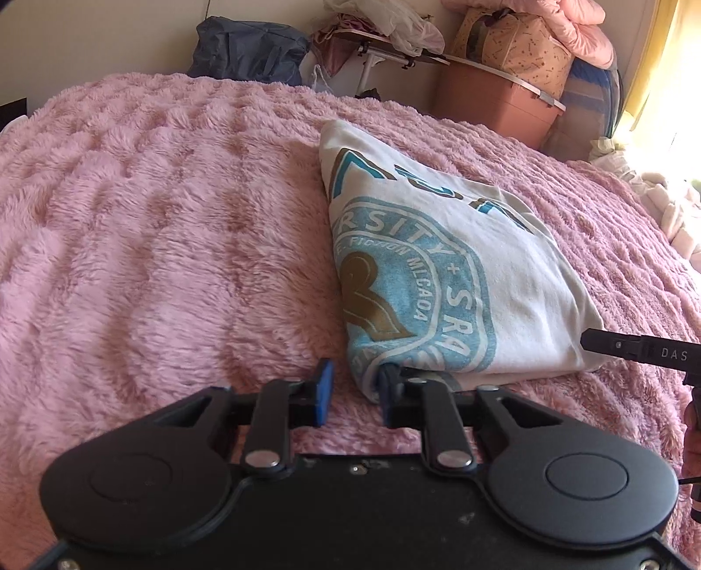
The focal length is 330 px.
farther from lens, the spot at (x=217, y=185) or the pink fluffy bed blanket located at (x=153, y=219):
The spot at (x=217, y=185).
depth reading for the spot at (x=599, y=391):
21cm.
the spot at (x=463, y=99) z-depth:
129cm.
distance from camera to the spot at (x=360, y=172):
26cm.
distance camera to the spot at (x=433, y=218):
23cm.
